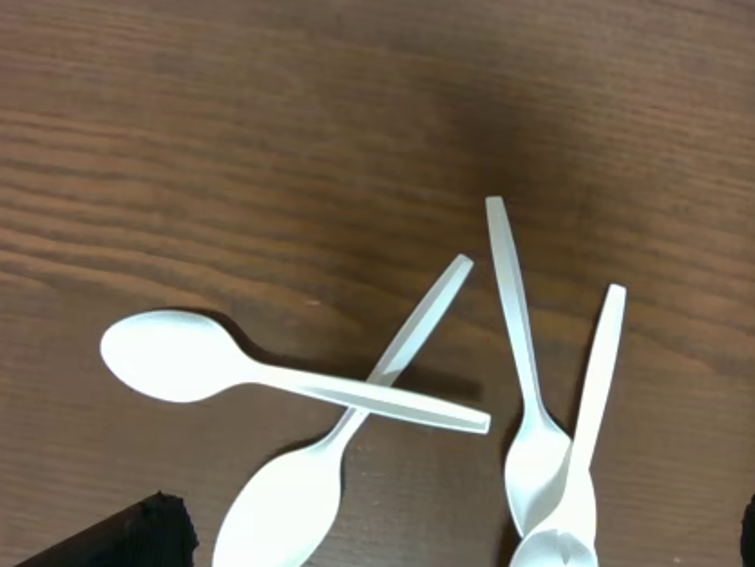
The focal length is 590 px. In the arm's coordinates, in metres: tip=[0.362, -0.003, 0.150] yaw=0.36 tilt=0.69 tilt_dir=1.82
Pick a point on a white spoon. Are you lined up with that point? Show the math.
White spoon: at (285, 508)
Spot straight below the gripper: (421, 483)
Error right in the picture ≈ -0.054 m
Error up in the picture ≈ -0.010 m
Picture right, in the arm's axes = (cos(yaw), sin(yaw)) = (cos(0.36), sin(0.36)) = (0.936, 0.352)
Picture up, in the arm's axes = (-sin(yaw), cos(yaw)) = (-0.352, 0.936)
Move = error right × picture right + error up × picture up = -0.054 × (0.936, 0.352) + (-0.010) × (-0.352, 0.936) = (-0.047, -0.028) m
New position = tip + move = (0.362, -0.003) + (-0.047, -0.028) = (0.315, -0.031) m
Distance to move = √((-0.047)² + (-0.028)²) = 0.055 m
Lined up (within 0.02 m)? 0.055 ≥ 0.02, so no
